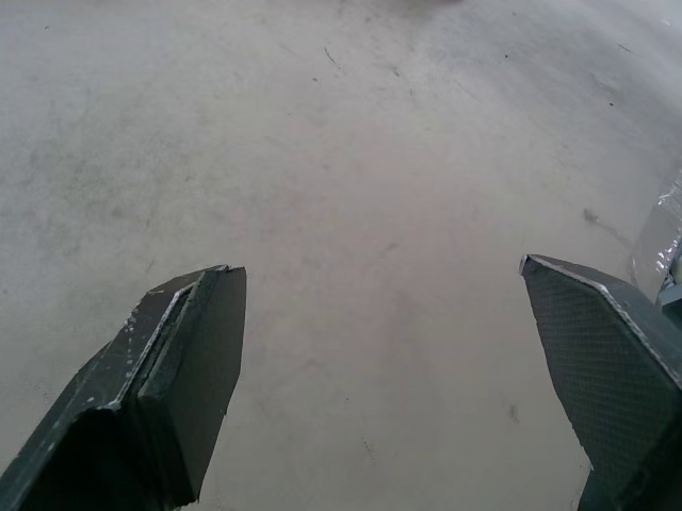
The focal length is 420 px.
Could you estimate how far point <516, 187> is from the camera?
From the lens, point <516, 187> is about 21.2 cm away.
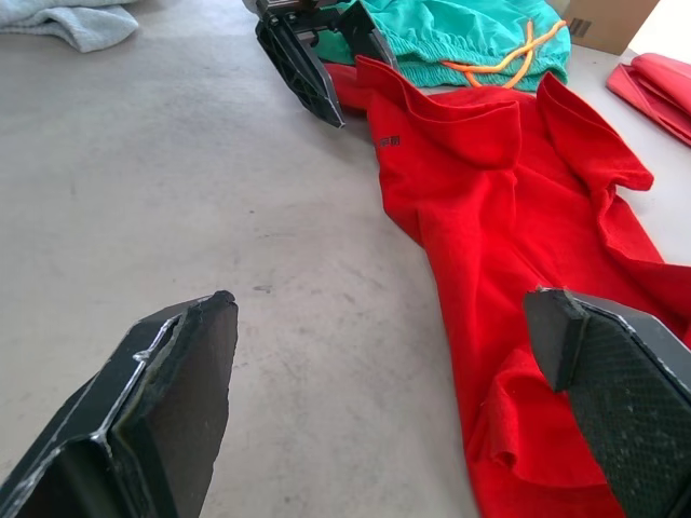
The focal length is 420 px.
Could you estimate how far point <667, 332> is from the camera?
From the lens, point <667, 332> is about 6.9 cm away.
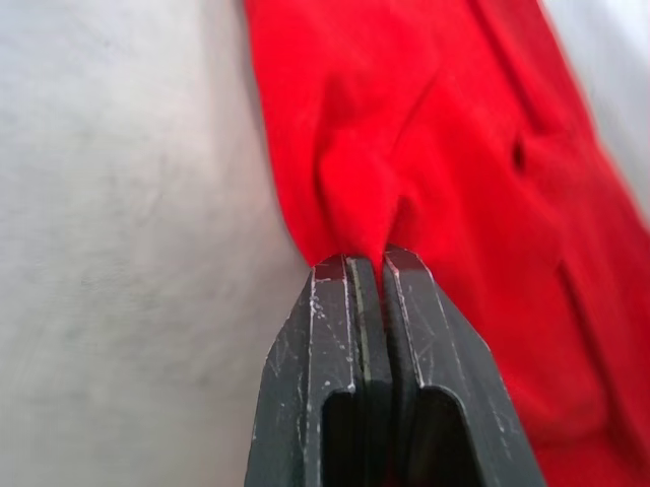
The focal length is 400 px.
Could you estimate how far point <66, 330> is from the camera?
From the lens, point <66, 330> is about 7.2 cm away.
